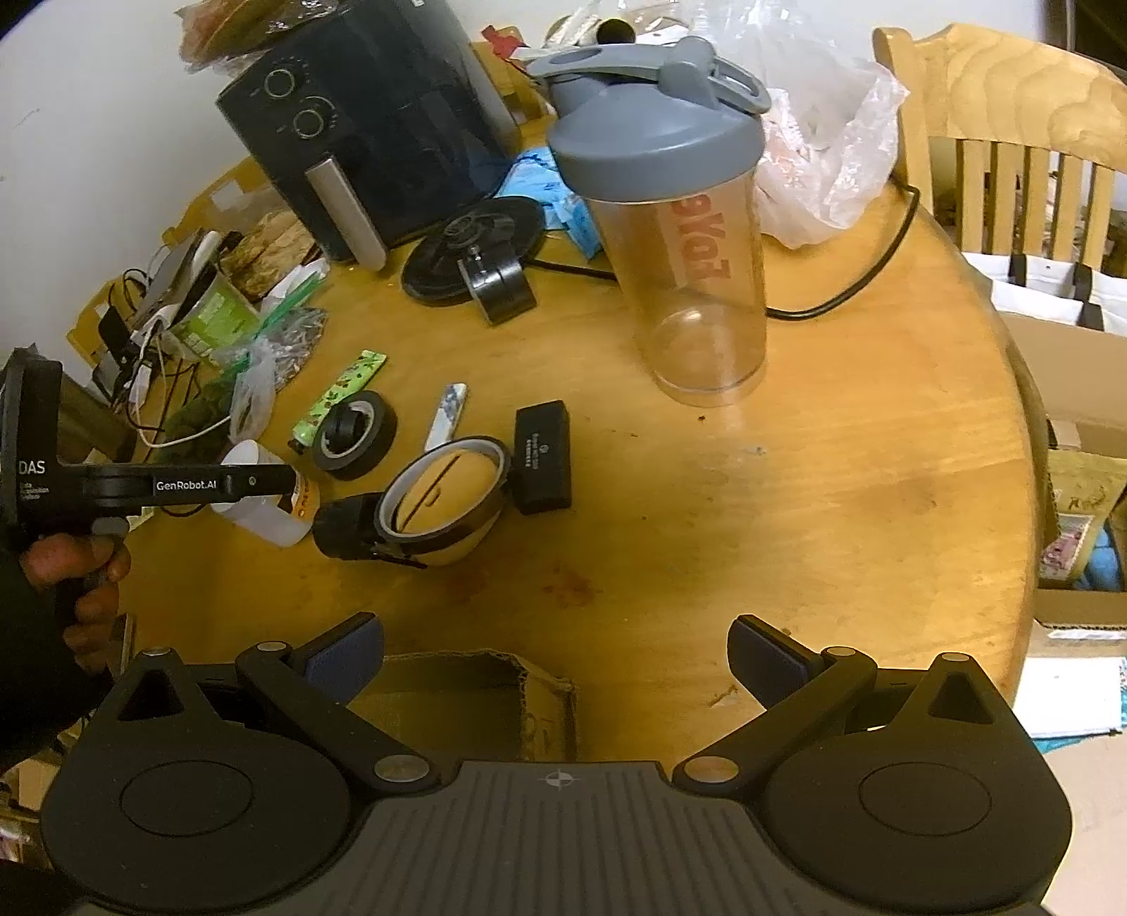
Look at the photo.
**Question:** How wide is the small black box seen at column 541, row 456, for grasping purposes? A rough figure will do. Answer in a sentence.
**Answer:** The width across the small black box seen at column 541, row 456 works out to 4 cm.

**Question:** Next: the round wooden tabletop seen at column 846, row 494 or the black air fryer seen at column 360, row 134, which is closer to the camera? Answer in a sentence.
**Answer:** For the round wooden tabletop seen at column 846, row 494 versus the black air fryer seen at column 360, row 134, closer to the camera is the round wooden tabletop.

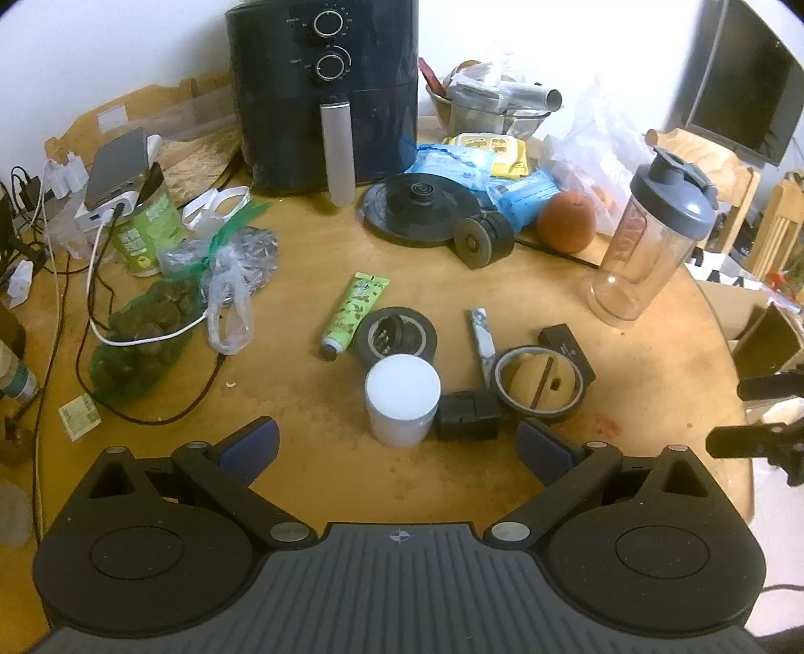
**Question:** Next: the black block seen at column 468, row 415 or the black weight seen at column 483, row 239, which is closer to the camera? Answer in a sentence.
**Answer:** For the black block seen at column 468, row 415 versus the black weight seen at column 483, row 239, closer to the camera is the black block.

